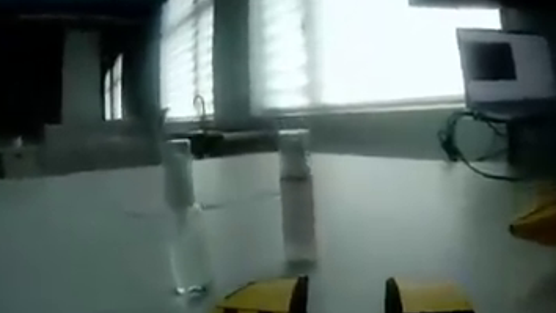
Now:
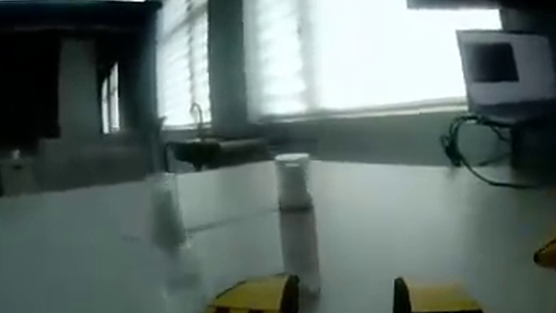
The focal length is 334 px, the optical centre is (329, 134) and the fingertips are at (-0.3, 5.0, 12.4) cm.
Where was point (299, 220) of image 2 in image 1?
[298, 190]
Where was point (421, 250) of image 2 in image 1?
[417, 243]
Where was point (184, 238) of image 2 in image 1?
[196, 201]
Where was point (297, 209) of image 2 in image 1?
[297, 179]
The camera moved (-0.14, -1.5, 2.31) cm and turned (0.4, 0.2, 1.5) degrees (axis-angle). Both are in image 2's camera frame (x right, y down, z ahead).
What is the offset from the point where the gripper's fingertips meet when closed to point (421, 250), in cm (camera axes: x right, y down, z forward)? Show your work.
Same point in image 1: (417, 243)
Lens distortion: too large to triangulate
Depth ~ 34.4 cm
Right of the camera ~ 10.2 cm
Down from the camera ~ 12.9 cm
From the fingertips = (right, down, depth) - fingertips = (10.2, 12.9, 34.4) - (-0.3, 5.0, 12.4) = (10.5, 7.9, 22.0) cm
Between the fingers? no
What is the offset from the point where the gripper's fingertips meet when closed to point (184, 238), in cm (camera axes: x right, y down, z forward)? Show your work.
Same point in image 1: (196, 201)
Lens distortion: too large to triangulate
Depth ~ 20.5 cm
Right of the camera ~ -9.9 cm
Down from the camera ~ 7.1 cm
From the fingertips = (right, down, depth) - fingertips = (-9.9, 7.1, 20.5) - (-0.3, 5.0, 12.4) = (-9.6, 2.1, 8.1) cm
Between the fingers? no
